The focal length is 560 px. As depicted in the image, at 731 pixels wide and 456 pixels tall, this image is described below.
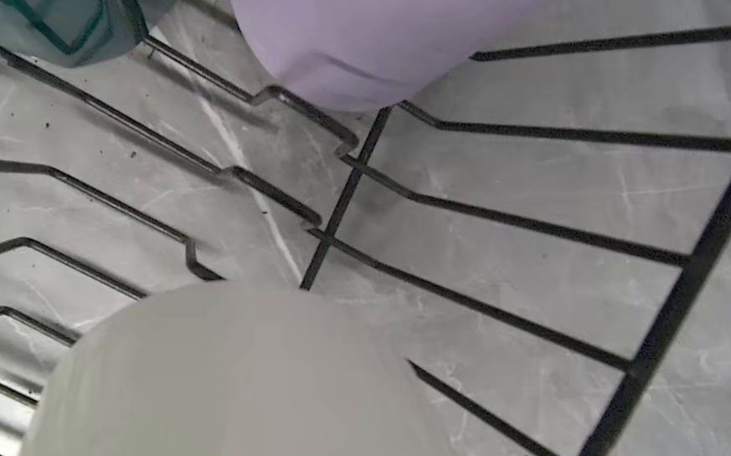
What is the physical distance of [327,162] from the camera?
228 millimetres

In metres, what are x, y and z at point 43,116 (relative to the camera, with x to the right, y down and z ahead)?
(-0.118, -0.040, 0.194)

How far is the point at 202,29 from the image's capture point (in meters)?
0.210

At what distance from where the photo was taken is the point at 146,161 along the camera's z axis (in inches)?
8.13

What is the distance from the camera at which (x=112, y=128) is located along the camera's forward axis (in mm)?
202

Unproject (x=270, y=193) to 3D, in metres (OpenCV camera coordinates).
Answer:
(-0.038, -0.012, 0.221)

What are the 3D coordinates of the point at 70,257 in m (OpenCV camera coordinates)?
(-0.113, 0.010, 0.200)

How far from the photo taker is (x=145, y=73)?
20.5cm

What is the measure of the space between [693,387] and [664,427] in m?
0.021

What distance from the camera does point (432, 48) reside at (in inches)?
5.85

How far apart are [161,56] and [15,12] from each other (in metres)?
0.084

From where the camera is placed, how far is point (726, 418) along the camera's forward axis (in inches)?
11.58

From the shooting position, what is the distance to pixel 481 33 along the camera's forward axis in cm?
14.3

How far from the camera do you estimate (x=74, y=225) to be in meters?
0.199

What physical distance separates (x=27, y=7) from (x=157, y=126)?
85mm
